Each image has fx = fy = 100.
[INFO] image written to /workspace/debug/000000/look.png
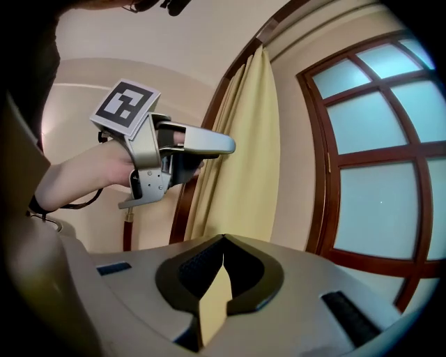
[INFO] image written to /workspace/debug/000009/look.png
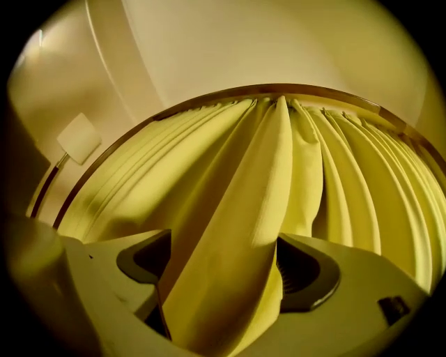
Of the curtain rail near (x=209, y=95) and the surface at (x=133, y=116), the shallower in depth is the curtain rail near (x=209, y=95).
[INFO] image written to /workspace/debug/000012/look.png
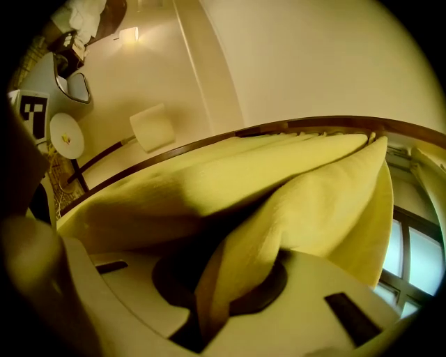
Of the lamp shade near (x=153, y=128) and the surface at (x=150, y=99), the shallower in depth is the lamp shade near (x=153, y=128).
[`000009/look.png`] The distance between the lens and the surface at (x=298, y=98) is 21.9 inches.
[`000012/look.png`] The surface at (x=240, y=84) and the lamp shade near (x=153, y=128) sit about 60.7 inches from each other.
